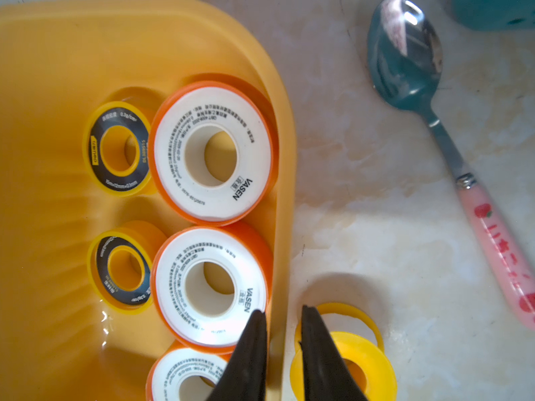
> How far is the yellow-orange storage box near column 22, row 173 from where the picture was taken? Answer in a sentence.
It's 0.134 m away.
> Would the gripper have to move left or right to meet the pink handle near column 502, row 253? Tell me briefly.
Going by the photo, right.
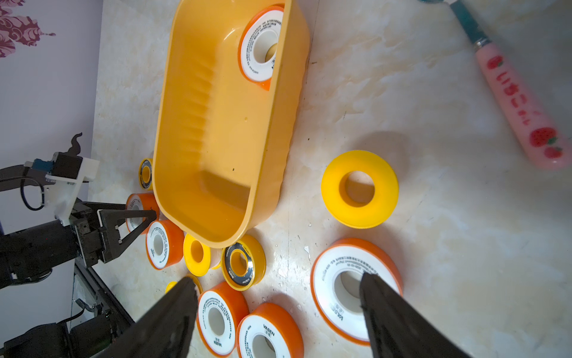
> How far is the yellow spool near column 360, row 188 from where the picture was taken? Answer in a sentence.
It's 0.182 m away.
> Would the gripper have to move left or right to meet the yellow spool near column 360, row 188? Tell me briefly.
Going by the photo, right.
